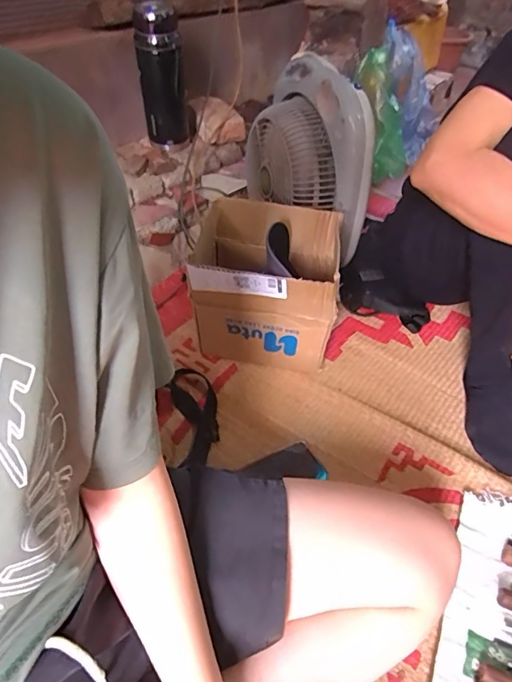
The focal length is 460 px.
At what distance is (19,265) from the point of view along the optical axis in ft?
0.777

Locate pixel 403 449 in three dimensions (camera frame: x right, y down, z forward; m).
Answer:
(0.235, 0.172, 0.737)

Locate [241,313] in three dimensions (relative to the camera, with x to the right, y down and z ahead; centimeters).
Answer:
(-2.4, -4.5, 75.2)

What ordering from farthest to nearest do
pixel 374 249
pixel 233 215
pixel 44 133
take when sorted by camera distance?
pixel 374 249, pixel 233 215, pixel 44 133

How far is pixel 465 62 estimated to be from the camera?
7.218ft

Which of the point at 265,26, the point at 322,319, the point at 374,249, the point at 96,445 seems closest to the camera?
the point at 96,445

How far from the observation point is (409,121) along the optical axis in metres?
1.349

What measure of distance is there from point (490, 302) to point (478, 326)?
0.220 ft

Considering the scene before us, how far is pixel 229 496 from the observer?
0.473 metres

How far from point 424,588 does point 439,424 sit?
1.166 feet

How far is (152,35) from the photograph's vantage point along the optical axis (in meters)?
0.929

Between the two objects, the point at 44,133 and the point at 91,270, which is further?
the point at 91,270

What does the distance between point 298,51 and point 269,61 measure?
112mm

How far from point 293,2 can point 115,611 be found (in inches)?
60.32

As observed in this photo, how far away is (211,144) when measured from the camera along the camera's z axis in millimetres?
1113

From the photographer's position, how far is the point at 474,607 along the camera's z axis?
22.44 inches

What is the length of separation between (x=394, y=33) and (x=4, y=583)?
4.488 feet

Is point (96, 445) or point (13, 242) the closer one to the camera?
point (13, 242)

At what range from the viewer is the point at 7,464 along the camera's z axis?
0.822ft

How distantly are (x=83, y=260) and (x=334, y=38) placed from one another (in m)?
1.370

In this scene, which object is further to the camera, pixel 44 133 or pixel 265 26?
pixel 265 26

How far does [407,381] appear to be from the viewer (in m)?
0.843

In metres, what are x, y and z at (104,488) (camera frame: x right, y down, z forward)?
(-0.117, 0.113, 0.357)
